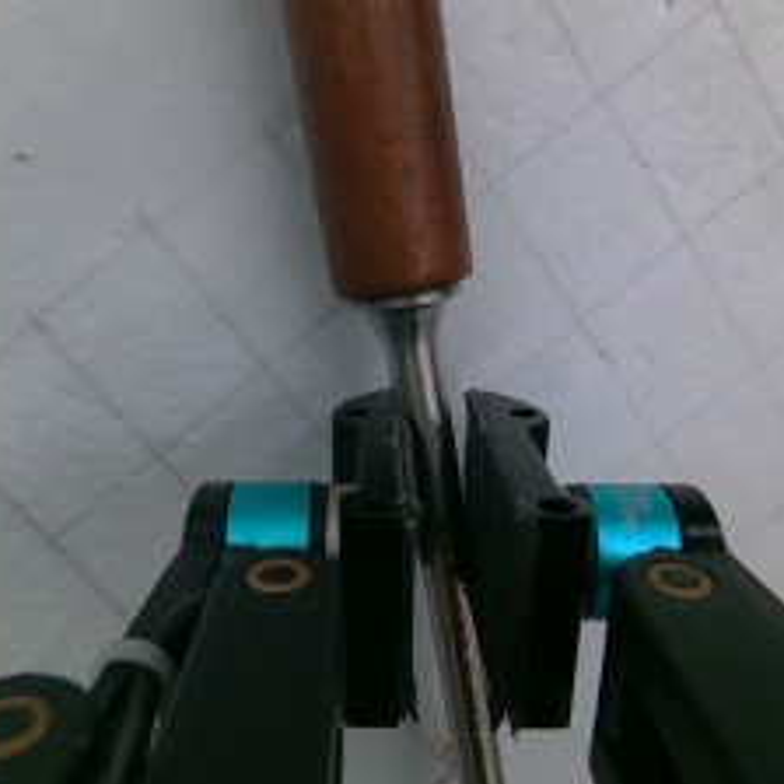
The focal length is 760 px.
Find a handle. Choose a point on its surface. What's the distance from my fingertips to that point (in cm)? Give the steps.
Where the fingertips would meet: at (425, 469), depth: about 11.4 cm
Handle: at (369, 54), depth: about 8.0 cm
Forward = object depth - fingertip depth = 8.0 - 11.4 = -3.4 cm
Right of the fingertips: about -0.9 cm
Down from the fingertips: about -4.6 cm
Distance = sqrt(forward^2 + right^2 + down^2) = sqrt((-3.4)^2 + (-0.9)^2 + (-4.6)^2) = 5.8 cm
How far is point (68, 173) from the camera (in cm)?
9.6
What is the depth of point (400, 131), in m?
0.08
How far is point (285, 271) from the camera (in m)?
0.10
